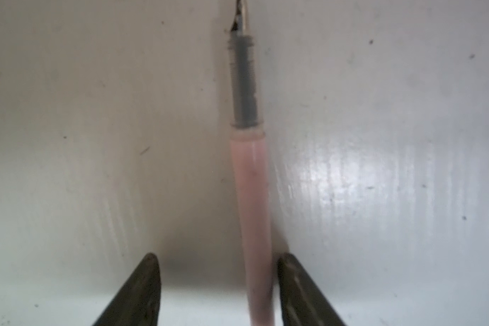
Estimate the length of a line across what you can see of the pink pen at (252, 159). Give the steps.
Real span ≈ 1.2 cm
Edge pixels: (232, 162), (266, 158)
Span in pixels = √((266 − 232)² + (162 − 158)²) = 34 px
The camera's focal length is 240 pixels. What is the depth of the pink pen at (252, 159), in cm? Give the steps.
Depth = focal length × real span ÷ span in pixels = 240 × 1.2 ÷ 34 = 8.5 cm
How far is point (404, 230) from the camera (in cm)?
8.8
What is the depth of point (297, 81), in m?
0.078
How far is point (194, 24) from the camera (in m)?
0.077
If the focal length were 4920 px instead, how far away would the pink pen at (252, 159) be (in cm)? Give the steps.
Depth = focal length × real span ÷ span in pixels = 4920 × 1.2 ÷ 34 = 173.6 cm
